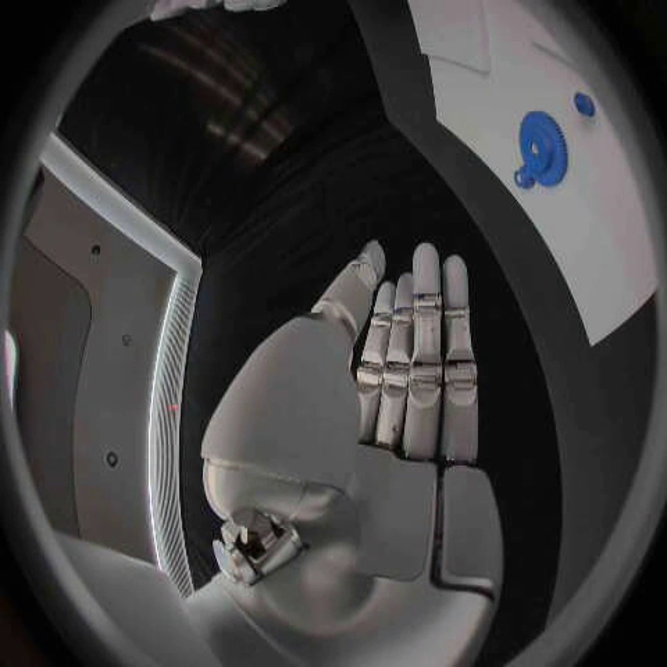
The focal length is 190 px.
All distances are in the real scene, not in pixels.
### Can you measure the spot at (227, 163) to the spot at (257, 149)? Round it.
21 cm.

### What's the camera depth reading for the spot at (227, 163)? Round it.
89 cm.

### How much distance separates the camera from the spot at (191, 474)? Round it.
77 cm.

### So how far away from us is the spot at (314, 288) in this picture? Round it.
70 cm.

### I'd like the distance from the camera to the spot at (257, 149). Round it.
90 cm.

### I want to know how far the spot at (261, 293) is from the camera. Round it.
84 cm.

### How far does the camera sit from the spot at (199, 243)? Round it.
126 cm.

